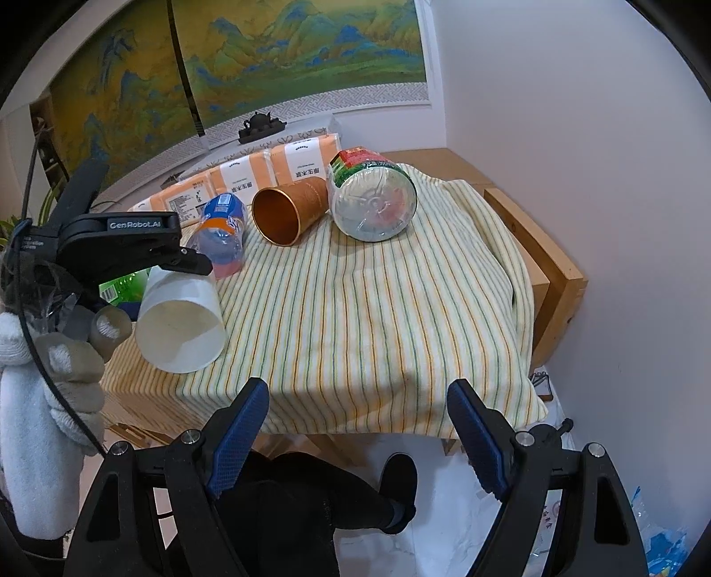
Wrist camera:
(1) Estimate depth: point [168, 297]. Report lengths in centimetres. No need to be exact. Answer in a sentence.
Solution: The camera is separated from point [168, 297] by 16 centimetres.
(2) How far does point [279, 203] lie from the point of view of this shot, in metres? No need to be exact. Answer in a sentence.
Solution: The camera sees point [279, 203] at a depth of 0.31 metres.
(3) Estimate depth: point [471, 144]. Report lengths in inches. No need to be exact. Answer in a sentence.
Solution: Relative to the camera, point [471, 144] sits at a depth of 47 inches.
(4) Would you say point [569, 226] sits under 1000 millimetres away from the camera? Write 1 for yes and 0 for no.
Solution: 1
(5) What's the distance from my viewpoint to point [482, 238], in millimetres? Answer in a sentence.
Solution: From the viewpoint of this photo, point [482, 238] is 297 millimetres away.
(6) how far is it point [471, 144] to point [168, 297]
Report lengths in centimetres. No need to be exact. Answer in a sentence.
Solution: The distance of point [471, 144] from point [168, 297] is about 155 centimetres.
